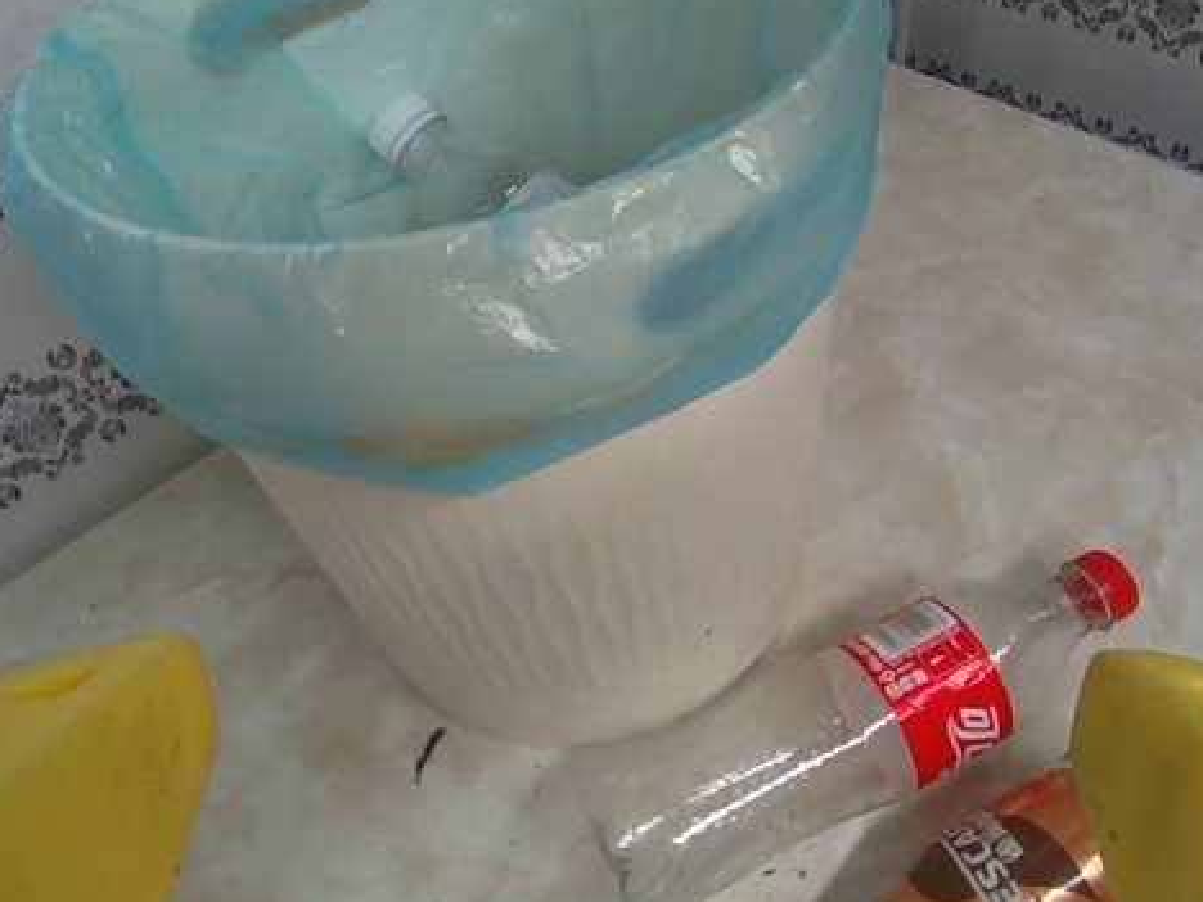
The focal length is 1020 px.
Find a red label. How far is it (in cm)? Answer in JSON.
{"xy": [929, 664], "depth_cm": 38.2}
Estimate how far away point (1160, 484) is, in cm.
50.0
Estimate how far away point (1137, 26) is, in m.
0.721
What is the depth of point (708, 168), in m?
0.233
